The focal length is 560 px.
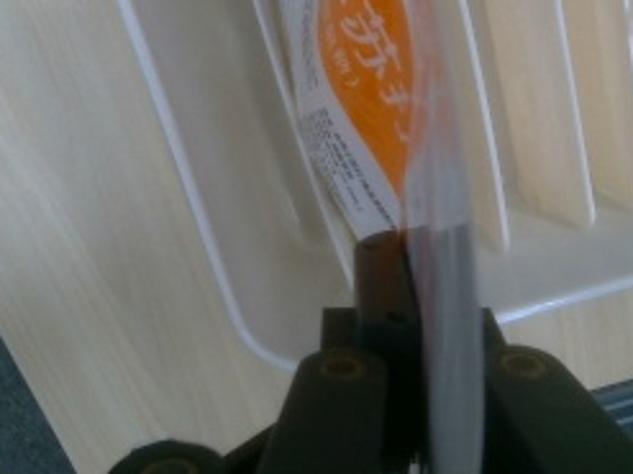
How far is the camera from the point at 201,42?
0.756 feet

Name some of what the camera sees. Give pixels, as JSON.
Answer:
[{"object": "packet", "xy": [370, 73]}]

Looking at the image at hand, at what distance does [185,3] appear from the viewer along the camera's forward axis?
0.23m

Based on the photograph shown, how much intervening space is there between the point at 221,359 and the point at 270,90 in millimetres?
131

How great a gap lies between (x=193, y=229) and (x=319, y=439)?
0.669 ft

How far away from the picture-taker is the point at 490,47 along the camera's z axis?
219 millimetres

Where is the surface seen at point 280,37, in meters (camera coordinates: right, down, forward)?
(-0.014, -0.080, 0.223)

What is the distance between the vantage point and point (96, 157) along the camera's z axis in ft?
0.80

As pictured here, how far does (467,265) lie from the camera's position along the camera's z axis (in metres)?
0.08

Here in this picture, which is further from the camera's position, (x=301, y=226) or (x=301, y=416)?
(x=301, y=226)

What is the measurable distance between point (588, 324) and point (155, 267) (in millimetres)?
214

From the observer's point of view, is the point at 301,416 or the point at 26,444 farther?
the point at 26,444

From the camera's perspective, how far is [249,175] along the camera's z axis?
0.24m

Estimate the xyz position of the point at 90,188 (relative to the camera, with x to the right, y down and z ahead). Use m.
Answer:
(-0.098, -0.021, 0.249)

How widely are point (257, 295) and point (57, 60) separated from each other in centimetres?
13.8

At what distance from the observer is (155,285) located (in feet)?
0.86

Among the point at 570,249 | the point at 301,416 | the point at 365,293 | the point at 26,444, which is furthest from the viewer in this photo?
the point at 26,444

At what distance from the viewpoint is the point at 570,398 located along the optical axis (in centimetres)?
6.6
